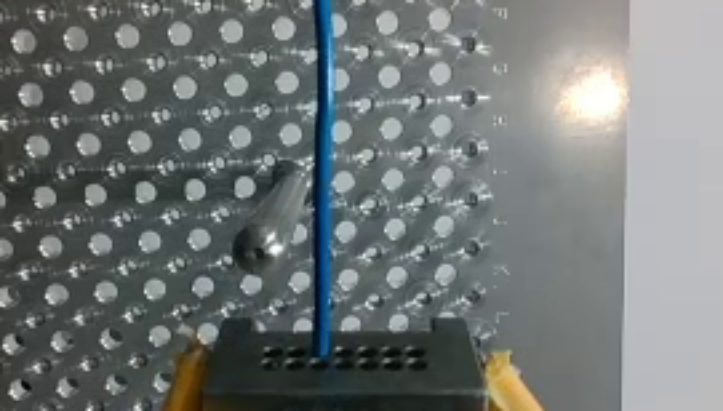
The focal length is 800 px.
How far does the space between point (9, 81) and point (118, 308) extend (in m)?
0.10

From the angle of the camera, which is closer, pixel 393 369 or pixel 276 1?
pixel 393 369

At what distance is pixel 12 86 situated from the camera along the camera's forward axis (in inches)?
12.37

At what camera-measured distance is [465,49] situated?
0.32m

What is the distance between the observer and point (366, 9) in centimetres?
31.6

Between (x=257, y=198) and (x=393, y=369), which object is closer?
(x=393, y=369)

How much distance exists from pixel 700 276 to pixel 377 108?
0.15 meters

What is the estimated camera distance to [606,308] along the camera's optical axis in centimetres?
33.4

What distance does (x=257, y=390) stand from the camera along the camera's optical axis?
0.374 ft

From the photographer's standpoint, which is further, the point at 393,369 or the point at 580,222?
the point at 580,222

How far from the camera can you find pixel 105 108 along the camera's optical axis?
0.32m

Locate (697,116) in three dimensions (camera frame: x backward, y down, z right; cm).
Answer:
(-33.1, -3.5, 13.4)

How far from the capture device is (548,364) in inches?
13.24

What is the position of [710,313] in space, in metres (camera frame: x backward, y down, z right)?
(-0.341, 0.046, 0.146)

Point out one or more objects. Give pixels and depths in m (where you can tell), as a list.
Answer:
- blue cable (321, 126)
- steel post (273, 220): 0.177 m

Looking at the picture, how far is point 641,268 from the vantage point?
13.26 inches

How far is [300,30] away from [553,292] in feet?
0.48

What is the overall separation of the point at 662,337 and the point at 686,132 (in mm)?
85
